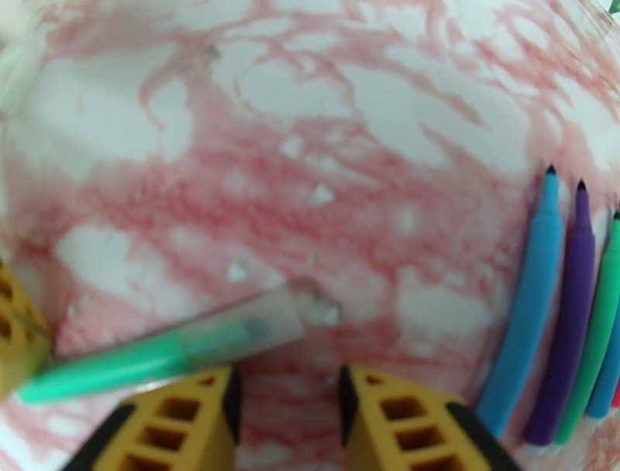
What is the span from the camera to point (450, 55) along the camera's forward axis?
11.4 centimetres

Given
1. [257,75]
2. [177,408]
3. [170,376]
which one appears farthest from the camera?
[257,75]

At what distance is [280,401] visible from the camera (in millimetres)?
94

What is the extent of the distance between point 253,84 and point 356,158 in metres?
0.05

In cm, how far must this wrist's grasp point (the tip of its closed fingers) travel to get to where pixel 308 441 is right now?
2.6

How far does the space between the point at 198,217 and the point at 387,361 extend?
0.258 ft

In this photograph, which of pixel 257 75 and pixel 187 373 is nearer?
pixel 187 373

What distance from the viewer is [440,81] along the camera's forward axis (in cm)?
11.2

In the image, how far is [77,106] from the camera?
4.44 inches

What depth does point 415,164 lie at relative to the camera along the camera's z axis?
0.348 feet

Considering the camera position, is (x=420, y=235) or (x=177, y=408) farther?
(x=420, y=235)

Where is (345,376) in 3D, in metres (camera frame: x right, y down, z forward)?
(0.015, 0.042, 0.082)

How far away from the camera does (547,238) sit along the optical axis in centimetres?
9.0

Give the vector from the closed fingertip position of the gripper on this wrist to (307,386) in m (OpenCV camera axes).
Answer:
(0.003, 0.004, 0.005)

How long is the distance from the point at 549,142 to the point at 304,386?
14.7cm

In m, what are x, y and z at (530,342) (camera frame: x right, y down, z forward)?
(0.084, 0.042, 0.083)

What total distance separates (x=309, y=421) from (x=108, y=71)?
16.3cm

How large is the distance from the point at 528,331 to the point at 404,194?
0.227 ft

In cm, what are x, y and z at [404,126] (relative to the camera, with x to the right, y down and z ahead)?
(4.0, -3.5, 10.9)

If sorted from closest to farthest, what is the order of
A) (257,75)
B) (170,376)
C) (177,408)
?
(177,408)
(170,376)
(257,75)

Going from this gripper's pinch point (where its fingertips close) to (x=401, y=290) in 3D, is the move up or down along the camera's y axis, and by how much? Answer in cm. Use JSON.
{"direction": "up", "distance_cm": 2.7}

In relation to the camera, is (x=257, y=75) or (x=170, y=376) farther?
(x=257, y=75)

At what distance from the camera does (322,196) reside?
0.10 metres

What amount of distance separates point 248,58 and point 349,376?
116 mm

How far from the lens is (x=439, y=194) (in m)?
0.10

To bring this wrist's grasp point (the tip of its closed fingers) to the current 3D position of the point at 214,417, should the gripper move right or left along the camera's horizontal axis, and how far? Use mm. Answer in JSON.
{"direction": "left", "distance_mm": 20}

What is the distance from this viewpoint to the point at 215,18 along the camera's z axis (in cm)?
11.8
